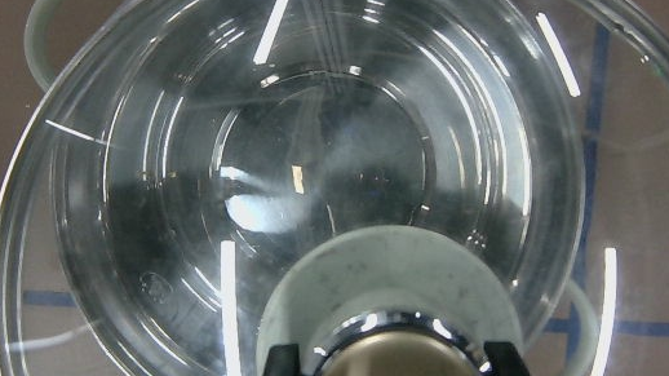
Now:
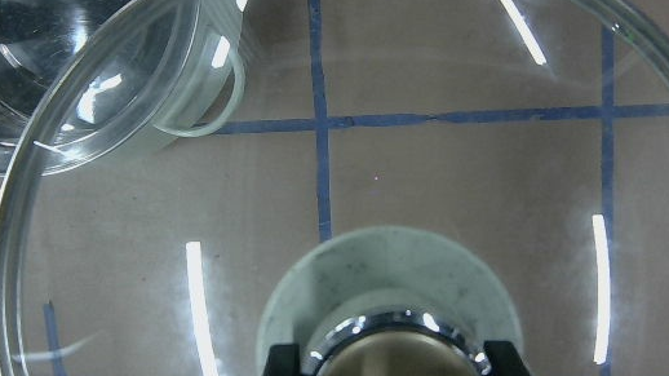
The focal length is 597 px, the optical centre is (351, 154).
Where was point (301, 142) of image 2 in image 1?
[551, 347]
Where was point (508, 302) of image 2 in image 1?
moved
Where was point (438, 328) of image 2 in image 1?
moved
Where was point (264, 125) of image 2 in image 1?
hidden
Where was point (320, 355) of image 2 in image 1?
moved
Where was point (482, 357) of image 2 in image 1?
moved
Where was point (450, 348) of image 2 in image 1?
moved
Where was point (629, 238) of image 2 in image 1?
out of view
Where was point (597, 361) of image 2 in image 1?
out of view
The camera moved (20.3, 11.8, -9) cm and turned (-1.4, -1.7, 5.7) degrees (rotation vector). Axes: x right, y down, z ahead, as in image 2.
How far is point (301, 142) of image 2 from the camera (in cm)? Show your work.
In image 1: (551, 347)
Lens distortion: small
Corrected for the turn = (551, 347) rotated by (1.4, 1.7, -5.7) degrees = (587, 311)
Disparity in x = 587 − 301 = 286 px
Pixels from centre = 587 − 351 = 236 px
Depth = (focal length × move right − pixels from centre × move ahead) ÷ disparity = (597 × 20.3 − 236 × (-9)) ÷ 286 = (12119.1 − (-2124)) ÷ 286 = 14243.1 ÷ 286 = 49.8 cm
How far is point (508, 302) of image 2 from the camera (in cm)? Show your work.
In image 1: it moved, so can't triangulate
Estimated depth ≈ 15.0 cm
